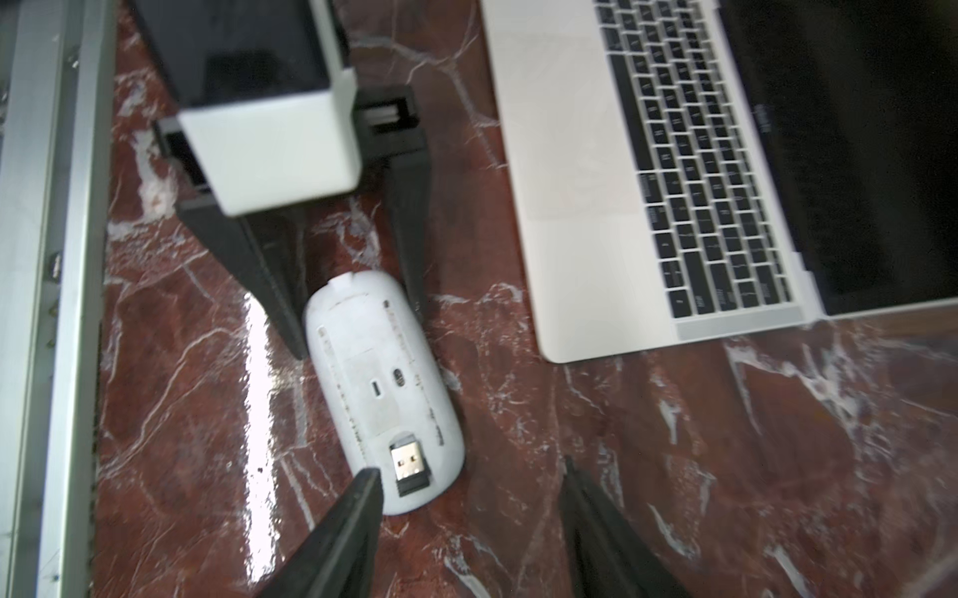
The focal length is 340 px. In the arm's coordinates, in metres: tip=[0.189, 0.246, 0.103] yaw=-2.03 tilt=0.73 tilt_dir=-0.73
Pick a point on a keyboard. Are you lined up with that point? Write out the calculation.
Keyboard: at (720, 264)
Spot straight below the gripper: (438, 441)
Error right in the picture ≈ 0.197 m
Error up in the picture ≈ 0.102 m
Picture right, in the arm's axes = (cos(yaw), sin(yaw)) = (cos(-2.03), sin(-2.03)) = (-0.443, -0.896)
Picture up, in the arm's axes = (-sin(yaw), cos(yaw)) = (0.896, -0.443)
Move = error right × picture right + error up × picture up = 0.197 × (-0.443, -0.896) + 0.102 × (0.896, -0.443) = (0.004, -0.222) m
Target = tip + move = (0.189, 0.246) + (0.004, -0.222) = (0.193, 0.024) m
Distance to move = √(0.004² + (-0.222)²) = 0.222 m
Lined up (within 0.02 m)? 0.222 ≥ 0.02, so no
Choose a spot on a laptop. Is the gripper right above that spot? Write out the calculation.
Laptop: at (733, 140)
Spot straight below the gripper: (438, 441)
Error right in the picture ≈ 0.227 m
Error up in the picture ≈ 0.199 m
Picture right, in the arm's axes = (cos(yaw), sin(yaw)) = (cos(-2.03), sin(-2.03)) = (-0.443, -0.896)
Picture up, in the arm's axes = (-sin(yaw), cos(yaw)) = (0.896, -0.443)
Move = error right × picture right + error up × picture up = 0.227 × (-0.443, -0.896) + 0.199 × (0.896, -0.443) = (0.078, -0.292) m
Target = tip + move = (0.189, 0.246) + (0.078, -0.292) = (0.267, -0.046) m
Distance to move = √(0.078² + (-0.292)²) = 0.302 m
Lined up (within 0.02 m)? 0.302 ≥ 0.02, so no
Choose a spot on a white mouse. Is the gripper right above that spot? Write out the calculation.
White mouse: at (380, 380)
Spot straight below the gripper: (438, 441)
Error right in the picture ≈ -0.029 m
Error up in the picture ≈ 0.026 m
Picture right, in the arm's axes = (cos(yaw), sin(yaw)) = (cos(-2.03), sin(-2.03)) = (-0.443, -0.896)
Picture up, in the arm's axes = (-sin(yaw), cos(yaw)) = (0.896, -0.443)
Move = error right × picture right + error up × picture up = -0.029 × (-0.443, -0.896) + 0.026 × (0.896, -0.443) = (0.036, 0.014) m
Target = tip + move = (0.189, 0.246) + (0.036, 0.014) = (0.225, 0.260) m
Distance to move = √(0.036² + 0.014²) = 0.039 m
Lined up (within 0.02 m)? 0.039 ≥ 0.02, so no
